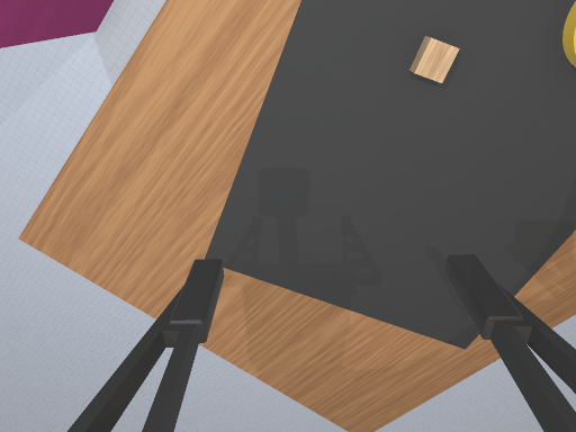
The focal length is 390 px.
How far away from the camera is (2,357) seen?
1.801 meters

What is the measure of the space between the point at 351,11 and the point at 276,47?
77 millimetres

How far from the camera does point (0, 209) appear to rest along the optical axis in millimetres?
1410

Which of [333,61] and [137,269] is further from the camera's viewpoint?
[137,269]

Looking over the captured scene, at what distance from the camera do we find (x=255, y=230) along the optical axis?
478 millimetres

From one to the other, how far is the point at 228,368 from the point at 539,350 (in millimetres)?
1863

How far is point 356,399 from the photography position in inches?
24.93

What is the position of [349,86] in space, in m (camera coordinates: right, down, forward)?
(0.062, -0.131, 0.391)

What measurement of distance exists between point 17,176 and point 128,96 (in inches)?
47.76

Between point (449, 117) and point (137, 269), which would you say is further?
point (137, 269)

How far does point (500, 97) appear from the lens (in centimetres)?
39.3

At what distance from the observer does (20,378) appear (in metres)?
1.872

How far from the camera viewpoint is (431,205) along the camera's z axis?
0.455 metres

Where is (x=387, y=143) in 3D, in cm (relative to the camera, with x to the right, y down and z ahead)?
(10.7, -7.8, 41.9)

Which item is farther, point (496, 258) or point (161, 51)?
point (496, 258)

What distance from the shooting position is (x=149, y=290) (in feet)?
1.743

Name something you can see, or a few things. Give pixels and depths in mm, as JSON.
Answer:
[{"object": "block", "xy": [433, 59], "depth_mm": 360}]

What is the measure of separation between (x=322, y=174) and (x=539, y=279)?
32.1cm
